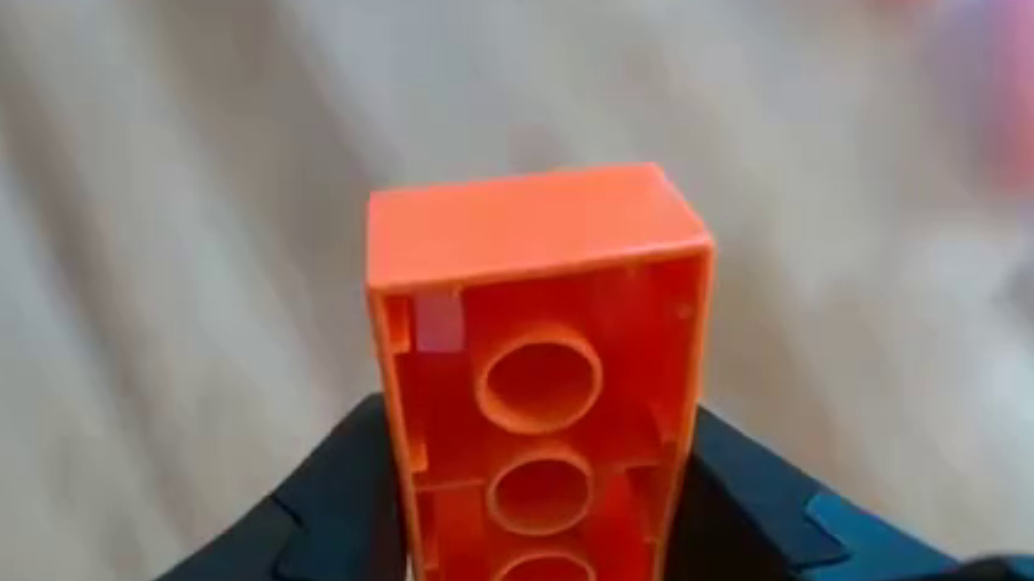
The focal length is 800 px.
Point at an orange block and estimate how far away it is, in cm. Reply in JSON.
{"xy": [540, 273], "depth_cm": 7.2}
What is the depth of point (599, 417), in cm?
8.6
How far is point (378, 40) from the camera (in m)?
0.216
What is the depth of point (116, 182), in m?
0.203
